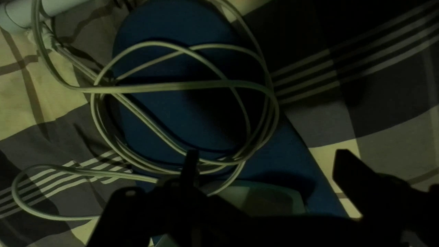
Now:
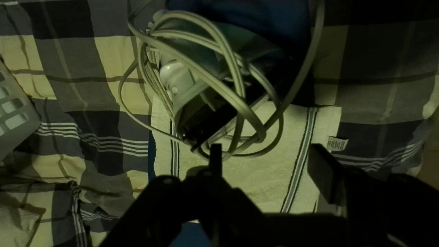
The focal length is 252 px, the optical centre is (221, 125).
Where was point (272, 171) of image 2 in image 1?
out of view
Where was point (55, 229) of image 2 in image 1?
out of view
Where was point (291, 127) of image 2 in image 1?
out of view
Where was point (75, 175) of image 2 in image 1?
out of view
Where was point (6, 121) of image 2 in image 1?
out of view
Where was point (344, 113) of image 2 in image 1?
hidden
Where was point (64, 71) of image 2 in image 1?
out of view
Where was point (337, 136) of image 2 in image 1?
out of view
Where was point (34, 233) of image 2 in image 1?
out of view
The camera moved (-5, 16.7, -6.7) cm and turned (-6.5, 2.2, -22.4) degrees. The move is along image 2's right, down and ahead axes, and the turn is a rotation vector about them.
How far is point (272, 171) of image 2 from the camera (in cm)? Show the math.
In image 1: out of view, so can't triangulate
Depth ≈ 43.0 cm
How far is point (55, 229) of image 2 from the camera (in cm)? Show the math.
In image 1: out of view, so can't triangulate
Depth ≈ 68.2 cm
